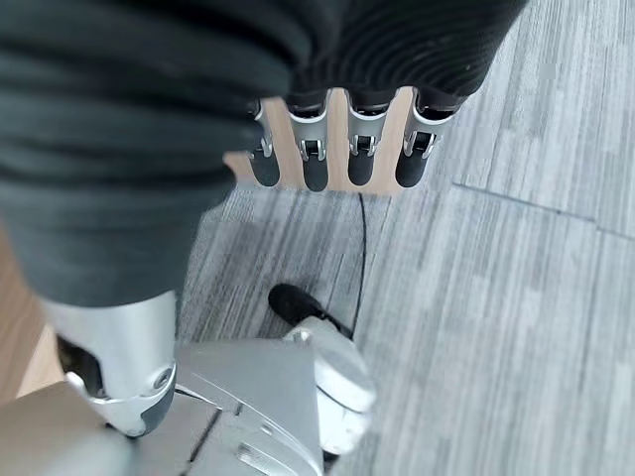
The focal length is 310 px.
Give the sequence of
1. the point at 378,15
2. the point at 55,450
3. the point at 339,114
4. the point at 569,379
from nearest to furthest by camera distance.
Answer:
the point at 378,15 < the point at 55,450 < the point at 339,114 < the point at 569,379

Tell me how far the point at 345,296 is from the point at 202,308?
0.907ft

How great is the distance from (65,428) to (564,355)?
29.59 inches

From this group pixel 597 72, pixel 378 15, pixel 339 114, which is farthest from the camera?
pixel 597 72

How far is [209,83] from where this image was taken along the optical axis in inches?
1.96

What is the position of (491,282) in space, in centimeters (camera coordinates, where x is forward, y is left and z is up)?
(61.1, -36.9, -5.6)

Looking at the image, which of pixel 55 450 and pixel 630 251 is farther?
pixel 630 251

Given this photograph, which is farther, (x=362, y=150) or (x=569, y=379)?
(x=569, y=379)

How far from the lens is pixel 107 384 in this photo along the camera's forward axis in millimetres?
85

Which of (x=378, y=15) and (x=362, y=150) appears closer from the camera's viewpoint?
(x=378, y=15)

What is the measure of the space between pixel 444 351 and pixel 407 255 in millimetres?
193

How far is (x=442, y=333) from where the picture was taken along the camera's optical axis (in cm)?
59.5

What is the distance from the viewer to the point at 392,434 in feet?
1.853

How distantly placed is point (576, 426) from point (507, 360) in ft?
0.536

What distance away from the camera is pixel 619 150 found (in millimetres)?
654

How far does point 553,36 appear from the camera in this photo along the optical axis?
0.700 m

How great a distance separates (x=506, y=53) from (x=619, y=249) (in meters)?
0.478

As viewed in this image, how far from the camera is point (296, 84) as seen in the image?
0.244ft

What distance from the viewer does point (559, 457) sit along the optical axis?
1.811 ft

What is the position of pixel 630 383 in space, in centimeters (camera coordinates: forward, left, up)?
(56.9, -60.9, -24.1)

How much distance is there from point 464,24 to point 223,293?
23.21 inches

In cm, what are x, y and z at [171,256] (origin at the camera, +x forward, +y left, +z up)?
(6.7, 2.8, -0.1)

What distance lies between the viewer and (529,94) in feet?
2.222
